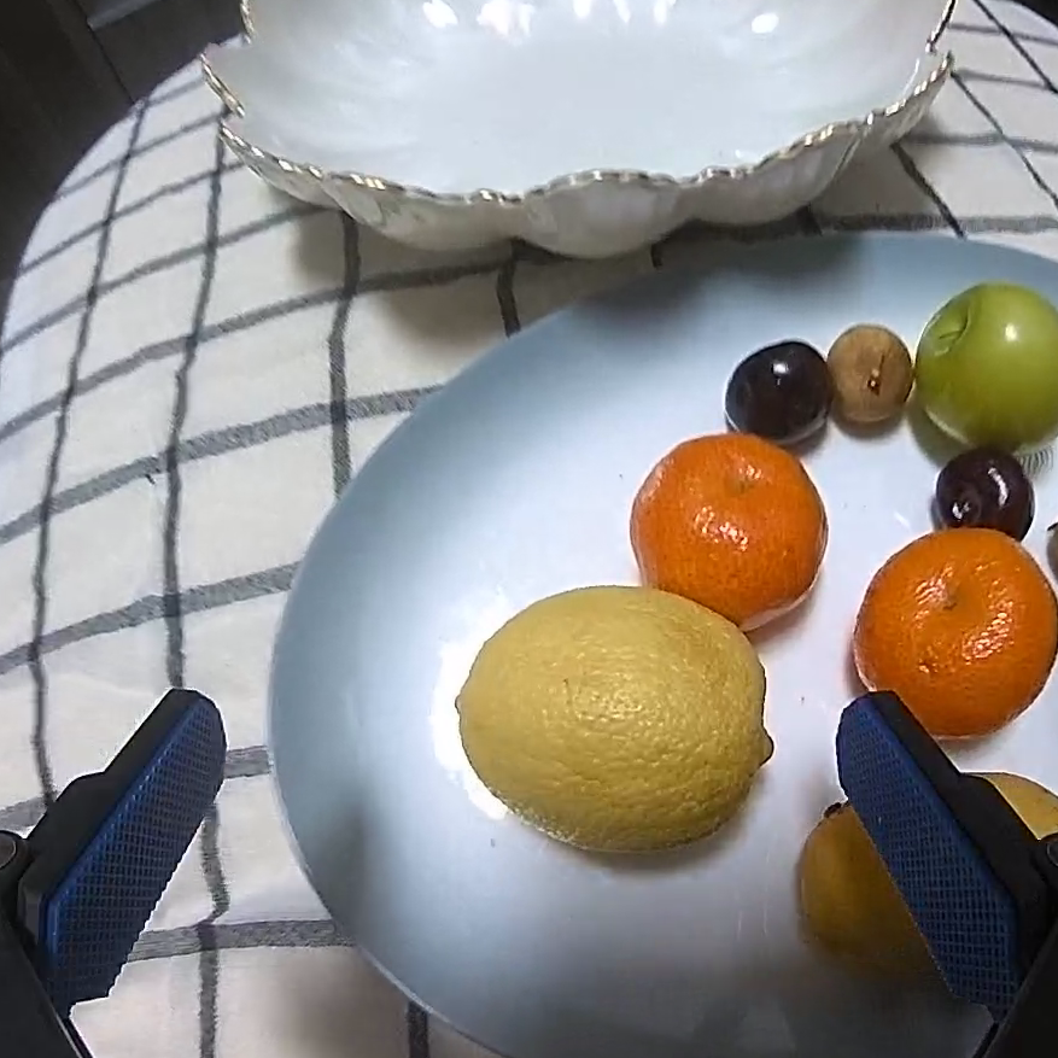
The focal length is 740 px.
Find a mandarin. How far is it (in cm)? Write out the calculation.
Position in the image: (730, 518)
Edges: (644, 484), (820, 563)
Apparent size = sqrt((820 - 644)^2 + (563 - 484)^2) = 193 px
Real size: about 4.4 cm
Distance = focal length * real size / apparent size = 740 * 4.4 / 193 = 16.9 cm
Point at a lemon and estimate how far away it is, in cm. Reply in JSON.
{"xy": [609, 713], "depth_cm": 12.3}
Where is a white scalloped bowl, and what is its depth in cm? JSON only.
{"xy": [576, 60], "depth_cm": 29.9}
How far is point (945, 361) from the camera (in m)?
0.170
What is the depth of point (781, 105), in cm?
26.2
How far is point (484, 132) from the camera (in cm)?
28.0
